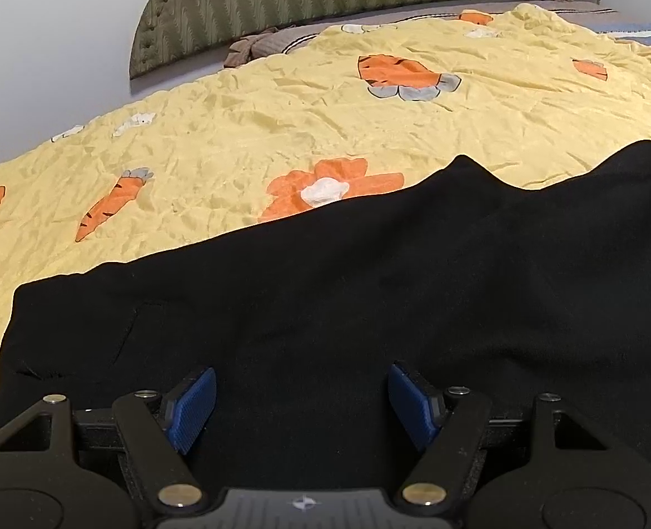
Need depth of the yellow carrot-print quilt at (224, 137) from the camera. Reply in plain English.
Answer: 15.5 in.
